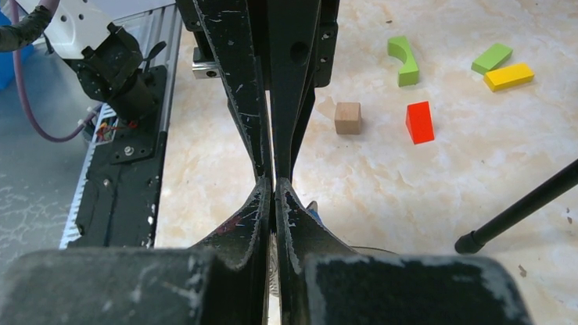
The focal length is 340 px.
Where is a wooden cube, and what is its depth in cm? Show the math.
Pixel: (348, 117)
Edges: (348, 102), (348, 133)
Apparent span = 133 - 102 = 31 px
True span ~ 4.0 cm
Depth = focal length * true span / apparent span = 340 * 4.0 / 31 = 43.9 cm
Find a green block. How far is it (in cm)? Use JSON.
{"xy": [492, 57], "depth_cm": 44.6}
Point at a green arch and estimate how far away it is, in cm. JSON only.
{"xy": [403, 59], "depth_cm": 48.7}
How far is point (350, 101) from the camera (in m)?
0.472
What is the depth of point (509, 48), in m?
0.448
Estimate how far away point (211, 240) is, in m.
0.081
